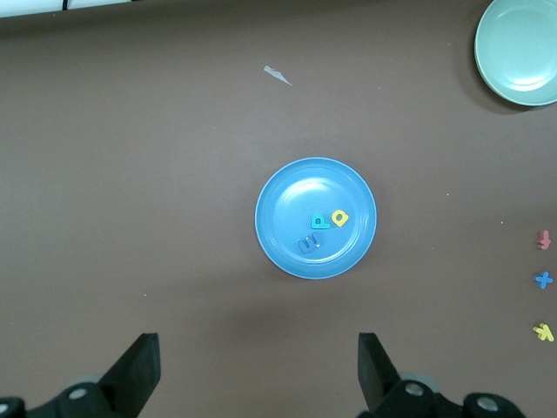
### In the actual world, the point at 200,254 is how far from the round light-blue plate at pixel 316,219?
1) 0.202 meters 2) 0.103 meters
1

### Using depth, how far is the point at 302,104 from the point at 526,324?
1) 0.259 meters 2) 0.548 meters
2

### How far off is the pale green plate at pixel 520,49 from the point at 315,115?
1) 0.364 meters 2) 0.232 meters 3) 0.148 meters
1

### Please compute the straight-line distance between the point at 65,27 and the point at 294,70.
1) 0.262 meters 2) 0.791 meters 3) 0.379 meters 4) 0.547 meters
3

